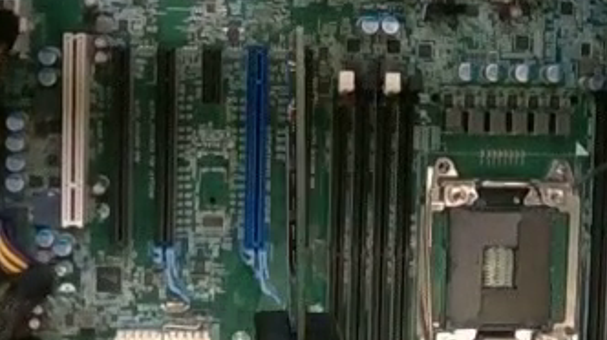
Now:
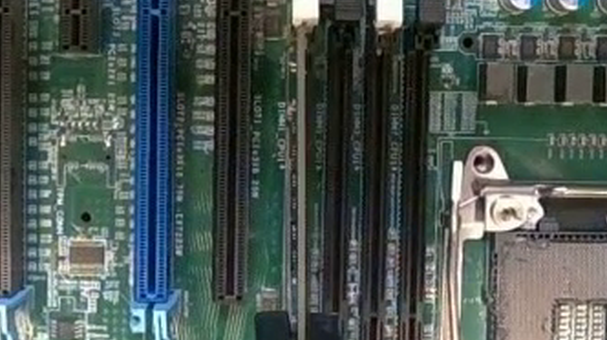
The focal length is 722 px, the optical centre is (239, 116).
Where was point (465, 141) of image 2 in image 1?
[433, 154]
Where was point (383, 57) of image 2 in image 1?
[387, 107]
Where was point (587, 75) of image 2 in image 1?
[502, 117]
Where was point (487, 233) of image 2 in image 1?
[446, 207]
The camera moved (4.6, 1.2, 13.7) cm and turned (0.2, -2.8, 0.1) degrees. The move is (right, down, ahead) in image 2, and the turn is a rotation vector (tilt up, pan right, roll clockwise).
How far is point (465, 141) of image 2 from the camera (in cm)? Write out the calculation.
Match in image 1: (433, 154)
Lens distortion: small
Corrected for the turn = (433, 154) rotated by (-0.2, 2.8, -0.1) degrees = (471, 157)
Disparity in y = 157 - 141 = 16 px
Pixels from centre = 157 - 116 = 41 px
Depth = (focal length * move down - pixels from centre * move ahead) / disparity = (722 * 1.2 - 41 * 13.7) / 16 = (866.4 - 561.7) / 16 = 304.7 / 16 = 19.0 cm
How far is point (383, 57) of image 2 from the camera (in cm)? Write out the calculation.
Match in image 1: (387, 107)
Lens distortion: small
Corrected for the turn = (387, 107) rotated by (-0.2, 2.8, -0.1) degrees = (424, 109)
Disparity in y = 109 - 57 = 52 px
Pixels from centre = 109 - 116 = -7 px
Depth = (focal length * move down - pixels from centre * move ahead) / disparity = (722 * 1.2 - (-7) * 13.7) / 52 = (866.4 - (-95.9)) / 52 = 962.3 / 52 = 18.5 cm
